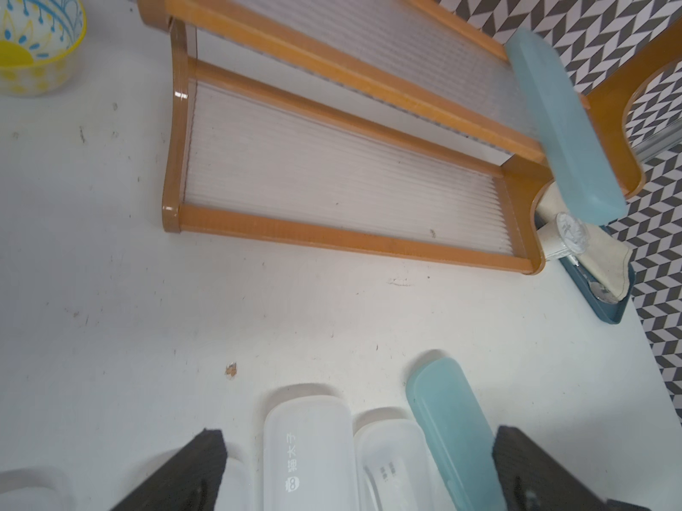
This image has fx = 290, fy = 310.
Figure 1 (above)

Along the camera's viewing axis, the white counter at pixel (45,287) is 212 mm out.
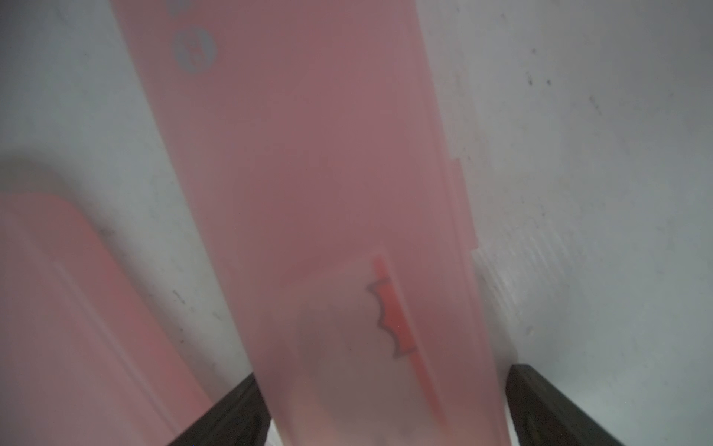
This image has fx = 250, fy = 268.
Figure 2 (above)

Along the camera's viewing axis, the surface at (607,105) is 76 mm out.
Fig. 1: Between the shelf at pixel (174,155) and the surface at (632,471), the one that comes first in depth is the shelf at pixel (174,155).
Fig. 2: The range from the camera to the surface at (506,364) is 90 mm.
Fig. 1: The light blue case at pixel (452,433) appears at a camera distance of 292 mm.
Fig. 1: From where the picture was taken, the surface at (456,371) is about 328 mm away.
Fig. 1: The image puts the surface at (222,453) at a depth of 90 mm.
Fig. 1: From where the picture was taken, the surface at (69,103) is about 268 mm away.
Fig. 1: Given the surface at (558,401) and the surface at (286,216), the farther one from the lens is the surface at (558,401).
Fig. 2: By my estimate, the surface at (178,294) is 87 mm from the camera.
